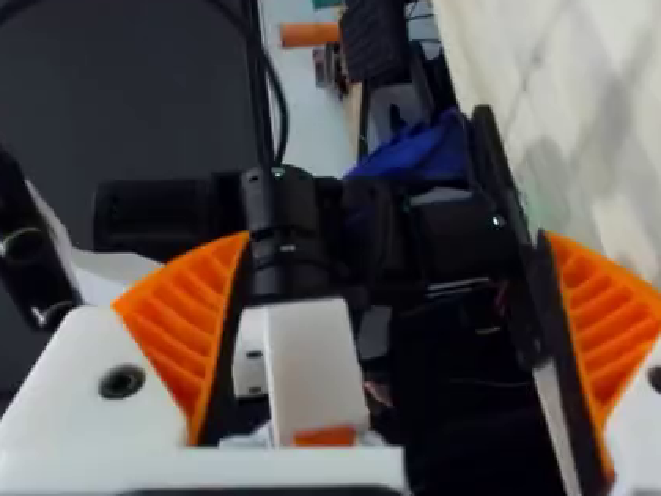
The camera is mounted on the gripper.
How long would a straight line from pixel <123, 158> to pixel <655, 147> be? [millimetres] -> 2591 millimetres.
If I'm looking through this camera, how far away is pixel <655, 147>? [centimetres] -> 23.4 centimetres.
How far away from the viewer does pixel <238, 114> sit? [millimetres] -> 2615 millimetres.
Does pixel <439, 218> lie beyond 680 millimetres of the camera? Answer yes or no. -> No.
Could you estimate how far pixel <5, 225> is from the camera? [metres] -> 0.274 metres.
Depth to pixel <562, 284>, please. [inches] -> 5.7 inches.
